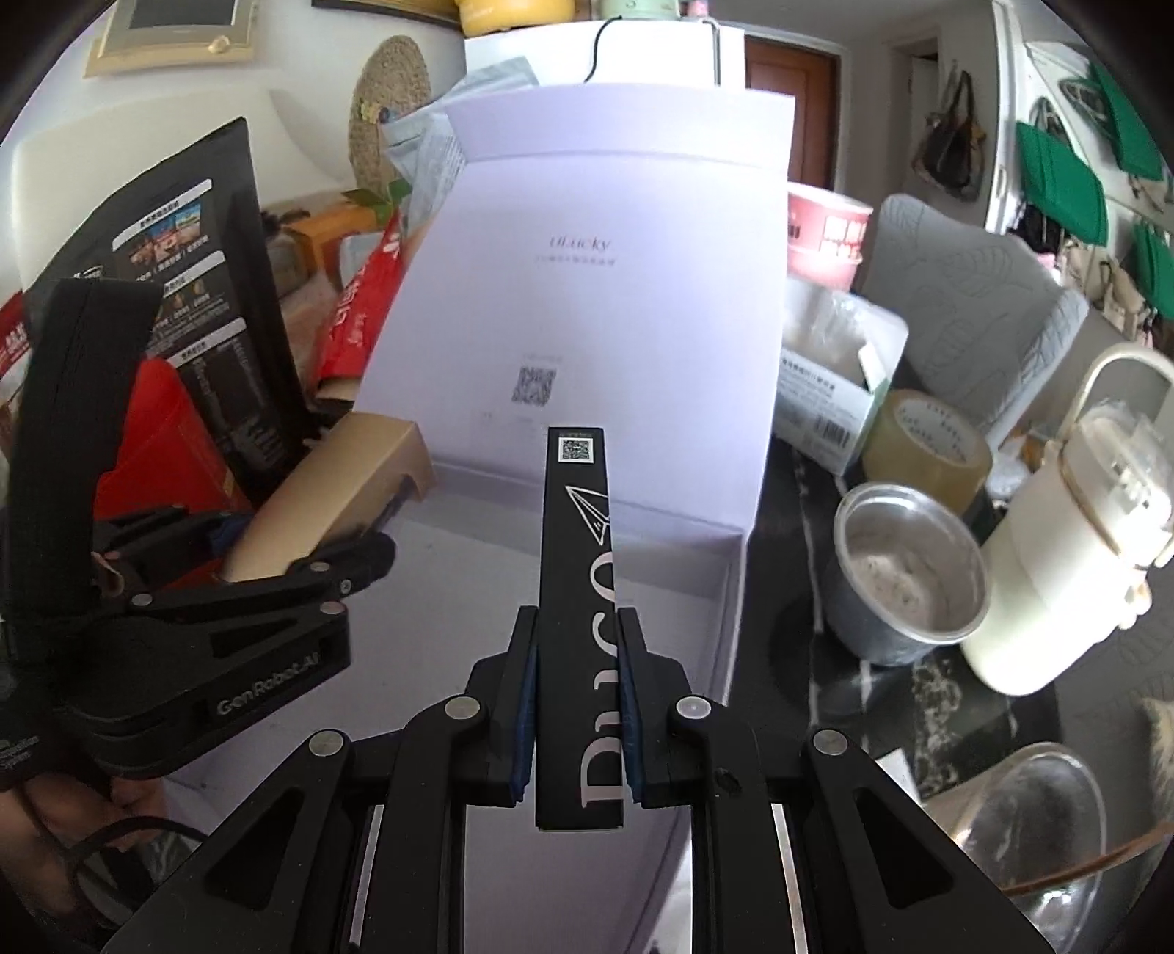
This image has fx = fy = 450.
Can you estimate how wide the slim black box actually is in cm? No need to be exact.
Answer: 2 centimeters
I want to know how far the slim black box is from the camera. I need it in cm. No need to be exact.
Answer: 8 centimeters
